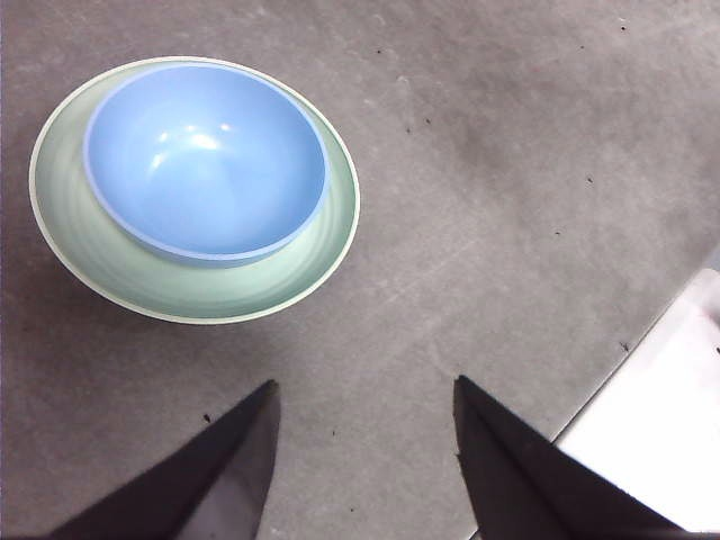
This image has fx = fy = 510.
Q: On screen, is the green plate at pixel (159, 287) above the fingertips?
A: yes
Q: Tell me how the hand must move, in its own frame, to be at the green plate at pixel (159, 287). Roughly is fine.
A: 13 centimeters to the left; 5 centimeters down; 18 centimeters forward
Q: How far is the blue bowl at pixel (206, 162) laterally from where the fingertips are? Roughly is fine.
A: 11 centimeters to the left
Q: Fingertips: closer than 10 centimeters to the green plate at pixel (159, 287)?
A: no
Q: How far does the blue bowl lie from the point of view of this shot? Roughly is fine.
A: roughly 35 centimeters
